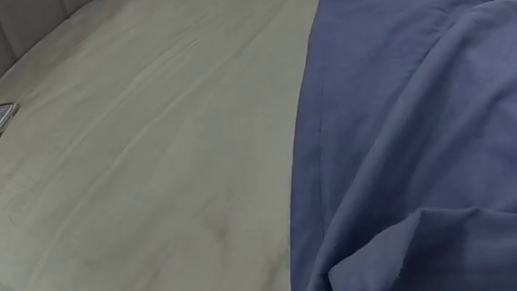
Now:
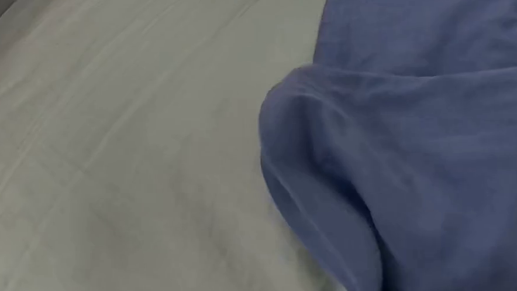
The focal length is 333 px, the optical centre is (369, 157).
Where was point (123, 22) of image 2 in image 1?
[166, 46]
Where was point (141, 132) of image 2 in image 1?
[198, 101]
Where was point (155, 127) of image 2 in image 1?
[207, 98]
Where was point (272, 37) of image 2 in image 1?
[278, 50]
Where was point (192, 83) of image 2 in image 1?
[229, 76]
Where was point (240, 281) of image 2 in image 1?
[268, 160]
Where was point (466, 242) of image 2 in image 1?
[392, 127]
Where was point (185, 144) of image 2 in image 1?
[229, 104]
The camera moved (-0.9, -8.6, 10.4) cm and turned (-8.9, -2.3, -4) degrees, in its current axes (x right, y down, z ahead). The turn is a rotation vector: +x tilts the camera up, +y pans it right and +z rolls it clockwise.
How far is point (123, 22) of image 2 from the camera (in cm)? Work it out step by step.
Match in image 1: (166, 46)
Lens distortion: too large to triangulate
Depth by eye ≈ 22.0 cm
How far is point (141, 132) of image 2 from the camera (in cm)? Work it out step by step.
Match in image 1: (198, 101)
Lens distortion: too large to triangulate
Depth by eye ≈ 15.8 cm
